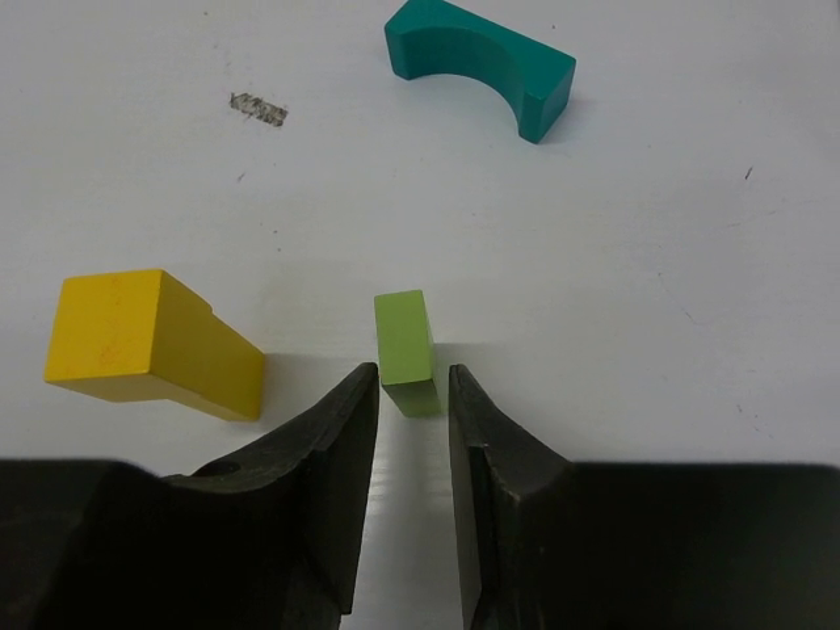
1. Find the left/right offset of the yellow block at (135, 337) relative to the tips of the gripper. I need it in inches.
Just about 2.3 inches to the left.
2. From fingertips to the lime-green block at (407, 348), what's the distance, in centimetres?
About 2.0 centimetres from the lime-green block at (407, 348).
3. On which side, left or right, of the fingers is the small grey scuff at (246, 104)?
My answer: left.
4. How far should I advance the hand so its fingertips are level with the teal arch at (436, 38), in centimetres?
Close to 13.8 centimetres.
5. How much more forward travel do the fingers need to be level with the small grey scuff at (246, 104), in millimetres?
Approx. 137 millimetres.
